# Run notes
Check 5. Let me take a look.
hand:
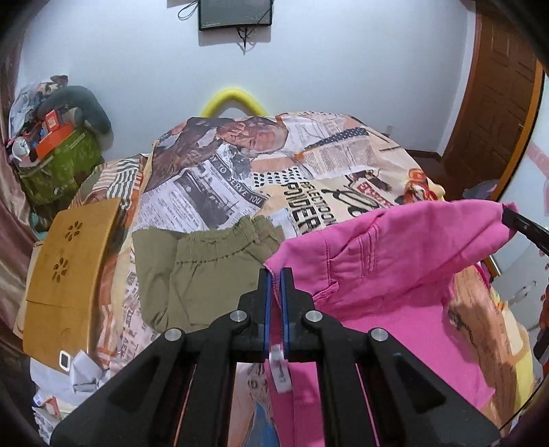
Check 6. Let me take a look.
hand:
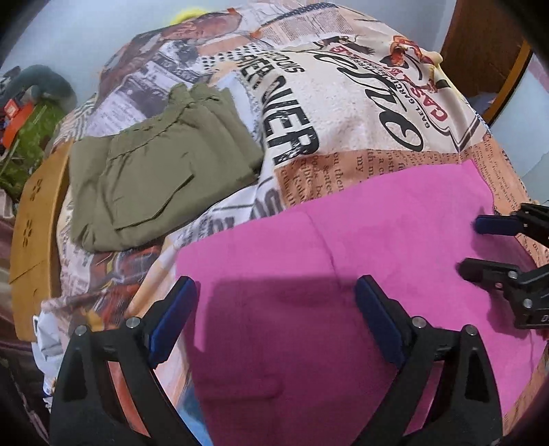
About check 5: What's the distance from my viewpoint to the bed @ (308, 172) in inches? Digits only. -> 20.5
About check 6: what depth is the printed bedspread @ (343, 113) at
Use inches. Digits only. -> 6.7
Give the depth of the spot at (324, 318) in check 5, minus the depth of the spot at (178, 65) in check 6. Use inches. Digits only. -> -9.5
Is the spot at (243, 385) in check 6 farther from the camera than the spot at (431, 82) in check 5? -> no
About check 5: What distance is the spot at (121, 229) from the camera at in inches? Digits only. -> 20.3
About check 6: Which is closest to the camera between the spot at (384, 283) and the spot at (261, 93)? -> spot at (384, 283)
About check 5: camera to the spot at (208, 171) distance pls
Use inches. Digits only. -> 19.6
